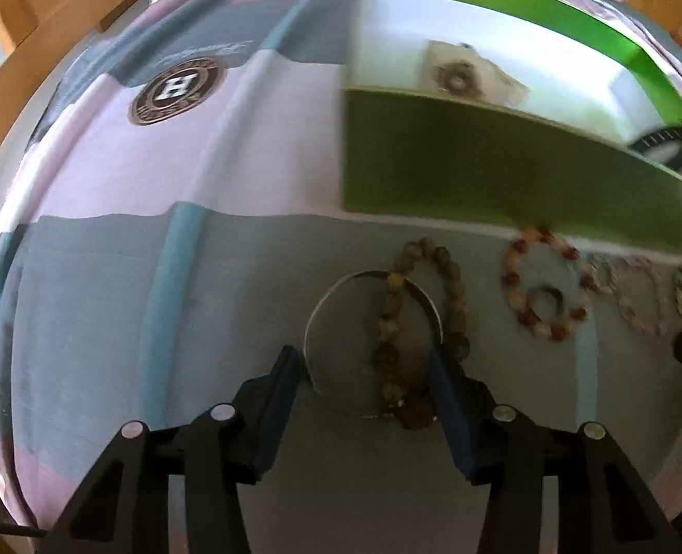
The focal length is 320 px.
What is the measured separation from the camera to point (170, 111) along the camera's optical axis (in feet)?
0.581

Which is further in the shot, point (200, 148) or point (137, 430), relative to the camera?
point (200, 148)

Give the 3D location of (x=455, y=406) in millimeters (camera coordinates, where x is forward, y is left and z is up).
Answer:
(82, -33, -37)

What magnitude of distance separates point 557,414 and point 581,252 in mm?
89

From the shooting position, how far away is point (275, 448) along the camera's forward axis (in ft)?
0.262

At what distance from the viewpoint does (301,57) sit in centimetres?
19.1

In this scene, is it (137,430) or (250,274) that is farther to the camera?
(250,274)

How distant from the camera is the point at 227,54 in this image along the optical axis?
0.199 meters

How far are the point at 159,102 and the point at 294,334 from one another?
0.198 meters

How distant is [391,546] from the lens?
0.318 feet

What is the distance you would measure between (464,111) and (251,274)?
10.6 centimetres

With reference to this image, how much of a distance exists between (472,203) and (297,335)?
94 millimetres

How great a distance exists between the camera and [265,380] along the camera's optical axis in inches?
3.71

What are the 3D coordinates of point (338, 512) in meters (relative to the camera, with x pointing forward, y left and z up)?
(0.103, 0.003, -0.095)

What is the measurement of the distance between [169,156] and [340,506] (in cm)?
20.2

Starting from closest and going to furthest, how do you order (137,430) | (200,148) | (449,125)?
(137,430) < (449,125) < (200,148)

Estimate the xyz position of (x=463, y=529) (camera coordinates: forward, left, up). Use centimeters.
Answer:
(9.8, -5.0, -11.0)

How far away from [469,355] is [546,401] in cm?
4.7

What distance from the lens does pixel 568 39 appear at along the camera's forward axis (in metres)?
0.168

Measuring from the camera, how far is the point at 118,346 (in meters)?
0.125

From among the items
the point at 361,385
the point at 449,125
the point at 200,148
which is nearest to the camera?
the point at 449,125

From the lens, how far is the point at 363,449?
0.370ft

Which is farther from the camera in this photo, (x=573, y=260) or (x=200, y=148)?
(x=200, y=148)
